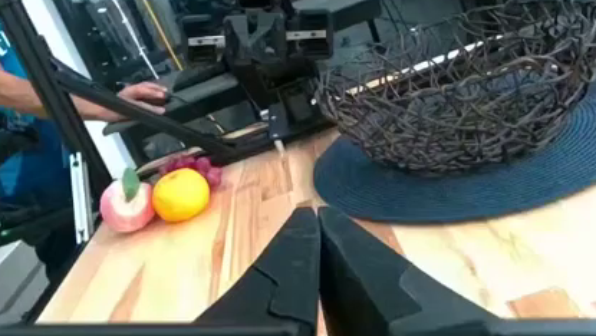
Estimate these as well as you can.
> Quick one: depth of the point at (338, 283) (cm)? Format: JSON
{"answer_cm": 8.4}
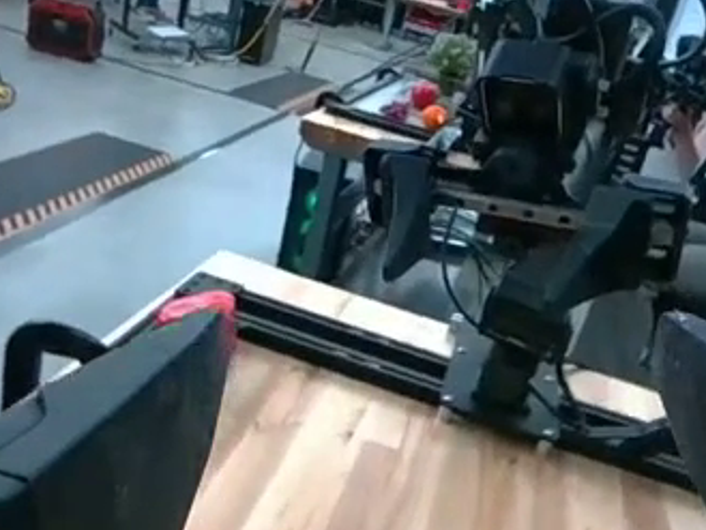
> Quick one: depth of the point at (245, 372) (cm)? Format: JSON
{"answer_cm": 72.8}
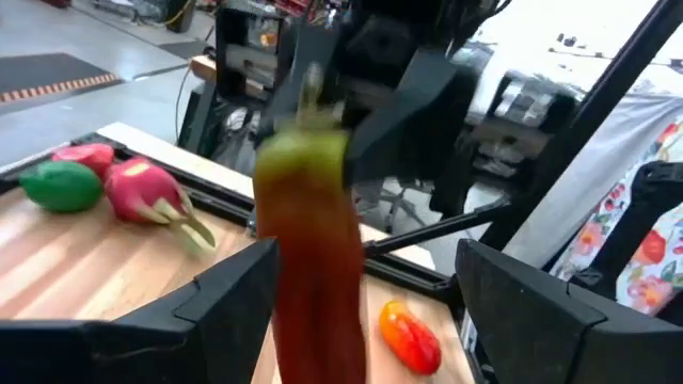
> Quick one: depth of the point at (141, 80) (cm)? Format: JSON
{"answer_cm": 314.7}
